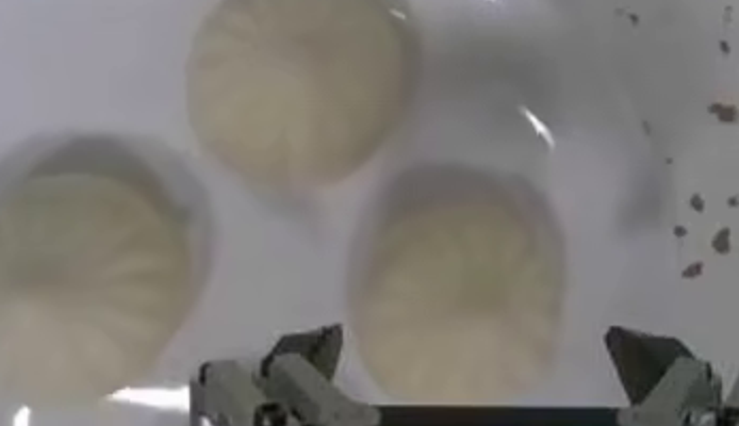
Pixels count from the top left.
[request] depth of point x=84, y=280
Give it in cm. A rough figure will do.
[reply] 27 centimeters.
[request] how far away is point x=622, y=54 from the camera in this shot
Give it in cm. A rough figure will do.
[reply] 29 centimeters.
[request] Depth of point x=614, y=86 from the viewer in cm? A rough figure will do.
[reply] 27 centimeters.
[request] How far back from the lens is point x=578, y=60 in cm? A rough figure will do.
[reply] 27 centimeters.
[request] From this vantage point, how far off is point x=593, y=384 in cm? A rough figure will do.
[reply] 28 centimeters.
